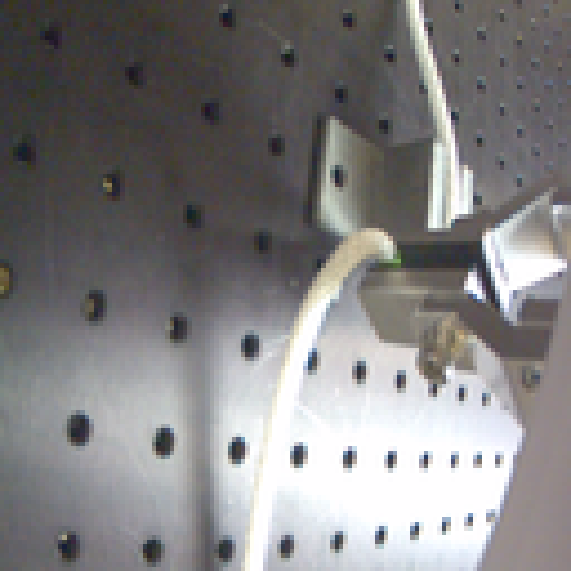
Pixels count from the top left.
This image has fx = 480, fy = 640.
Q: I want to know how far the point at <394, 439> is from the point at <64, 95>. Report lengths in millimetres.
A: 149 millimetres.
Q: Find the difference in distance from the camera, the point at <394, 439> versus the point at <131, 323>. Report lengths in millimetres.
A: 62 millimetres.
Q: Which has the larger depth value, the point at <265, 363> or the point at <350, 113>?
A: The point at <350, 113>.
Q: Let me know the depth of the point at <64, 95>. Report lengths in millimetres.
A: 110 millimetres.
Q: Give the depth of the point at <73, 479> relative to the camera. Report lengths in millimetres.
A: 111 millimetres.
